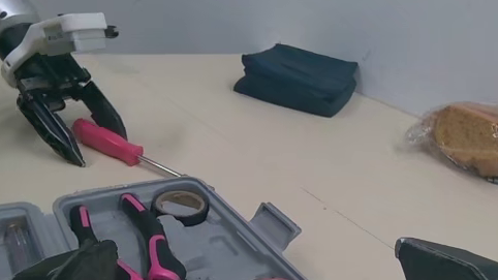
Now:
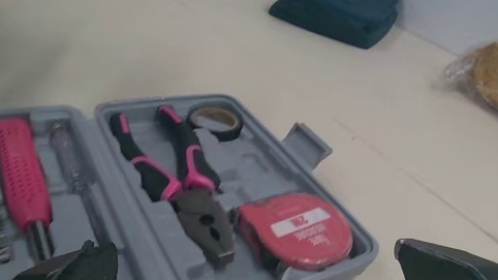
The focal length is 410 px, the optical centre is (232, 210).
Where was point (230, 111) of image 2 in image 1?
[196, 193]
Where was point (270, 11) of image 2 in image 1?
[234, 88]
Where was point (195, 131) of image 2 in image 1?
[159, 219]
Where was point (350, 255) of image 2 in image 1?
out of view
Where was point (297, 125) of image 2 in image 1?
[263, 205]
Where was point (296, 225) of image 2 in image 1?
out of view
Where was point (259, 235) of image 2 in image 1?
out of view
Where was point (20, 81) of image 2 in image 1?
out of view
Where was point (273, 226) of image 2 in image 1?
out of view
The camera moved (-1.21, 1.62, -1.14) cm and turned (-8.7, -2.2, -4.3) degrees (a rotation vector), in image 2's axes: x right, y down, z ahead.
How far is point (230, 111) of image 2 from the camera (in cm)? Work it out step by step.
Match in image 1: (196, 193)
Lens distortion: small
Without the rotation = (196, 193) rotated by (8.7, 2.2, 4.3) degrees = (215, 128)
Parallax in y = 128 - 111 = 17 px
Pixels from centre = 128 - 210 = -82 px
Depth = (focal length * move down - pixels from centre * move ahead) / parallax = (410 * 1.62 - (-82) * (-1.14)) / 17 = (664.2 - 93.48) / 17 = 570.72 / 17 = 33.6 cm
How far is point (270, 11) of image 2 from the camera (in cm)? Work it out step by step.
Match in image 1: (234, 88)
Lens distortion: small
Without the rotation = (234, 88) rotated by (8.7, 2.2, 4.3) degrees = (263, 17)
Parallax in x = 263 - 270 = -7 px, too small to triangulate
Depth by eye ≈ 62.6 cm
